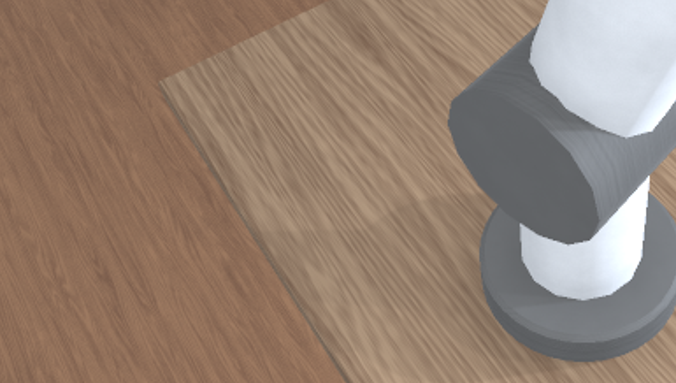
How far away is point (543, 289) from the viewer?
2.185 ft

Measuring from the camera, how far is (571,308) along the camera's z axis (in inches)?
25.72

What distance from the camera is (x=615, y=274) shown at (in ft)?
2.092

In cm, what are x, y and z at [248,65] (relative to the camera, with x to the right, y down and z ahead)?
(-7.9, -11.2, 89.5)

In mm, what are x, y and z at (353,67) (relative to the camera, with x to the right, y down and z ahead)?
(14, -109, 872)

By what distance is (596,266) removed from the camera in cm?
62.4

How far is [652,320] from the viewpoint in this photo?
2.103ft

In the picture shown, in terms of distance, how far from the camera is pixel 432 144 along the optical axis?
31.66 inches

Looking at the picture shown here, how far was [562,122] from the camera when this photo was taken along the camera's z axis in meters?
0.498

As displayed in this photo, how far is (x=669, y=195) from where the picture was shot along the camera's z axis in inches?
28.84

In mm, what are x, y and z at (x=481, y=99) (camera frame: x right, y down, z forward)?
(77, -49, 525)

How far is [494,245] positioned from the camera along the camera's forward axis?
69.4cm
